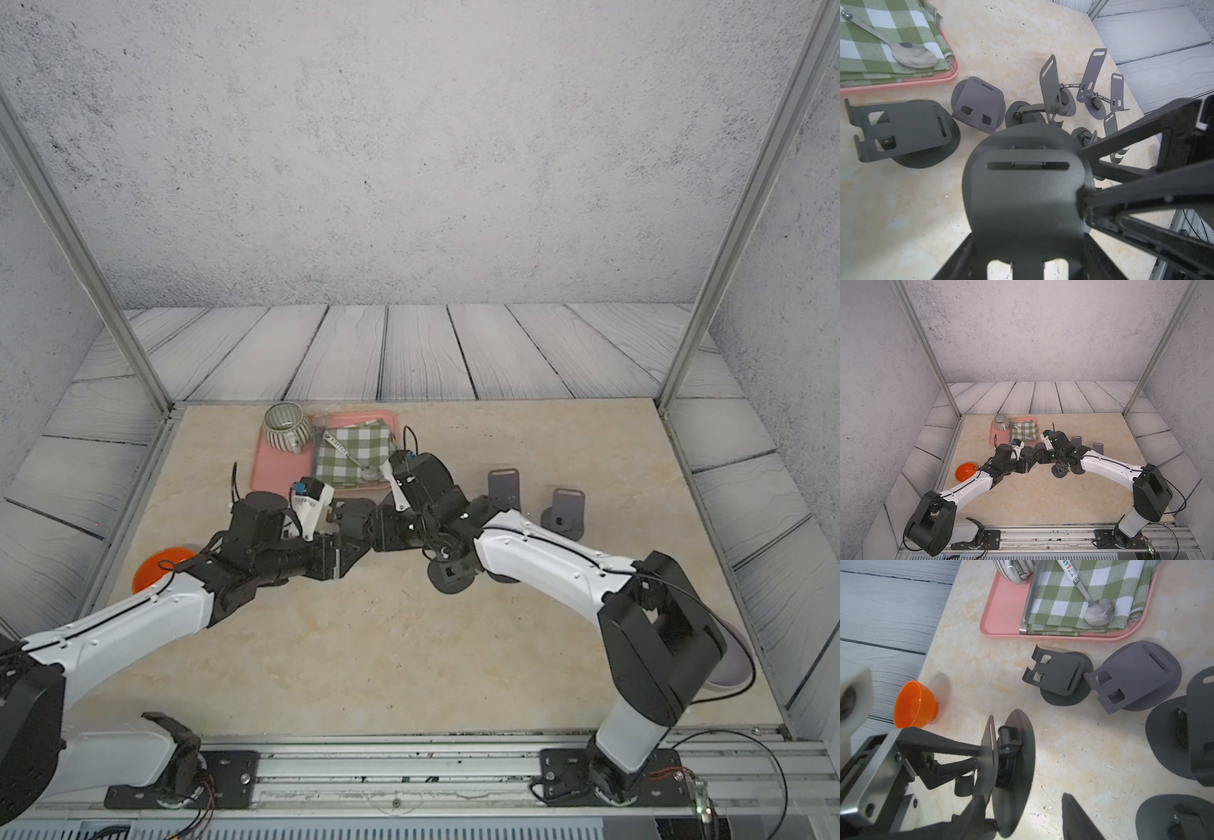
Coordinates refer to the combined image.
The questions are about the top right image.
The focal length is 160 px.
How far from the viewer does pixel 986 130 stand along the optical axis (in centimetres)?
21.0

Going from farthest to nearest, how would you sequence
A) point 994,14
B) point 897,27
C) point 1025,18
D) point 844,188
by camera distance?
point 1025,18
point 994,14
point 897,27
point 844,188

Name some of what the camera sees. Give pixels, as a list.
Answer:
- phone stand [1024,194]

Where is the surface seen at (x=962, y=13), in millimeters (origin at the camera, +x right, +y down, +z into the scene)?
(-122, -223, 304)

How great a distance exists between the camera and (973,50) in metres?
0.28

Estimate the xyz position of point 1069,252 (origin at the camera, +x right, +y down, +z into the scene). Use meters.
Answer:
(0.019, 0.048, 0.069)

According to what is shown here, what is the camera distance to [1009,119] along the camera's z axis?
269mm

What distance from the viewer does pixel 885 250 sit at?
138 millimetres

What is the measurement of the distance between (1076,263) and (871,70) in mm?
257

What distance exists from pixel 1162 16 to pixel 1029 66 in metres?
0.51

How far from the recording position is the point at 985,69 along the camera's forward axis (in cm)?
28.3

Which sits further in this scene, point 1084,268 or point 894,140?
point 894,140

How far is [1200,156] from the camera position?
3.74 inches

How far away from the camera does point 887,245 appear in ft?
0.46

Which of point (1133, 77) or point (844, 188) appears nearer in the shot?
point (844, 188)

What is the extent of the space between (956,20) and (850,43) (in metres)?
0.17

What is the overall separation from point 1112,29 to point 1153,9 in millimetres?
119

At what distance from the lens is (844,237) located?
0.424 ft
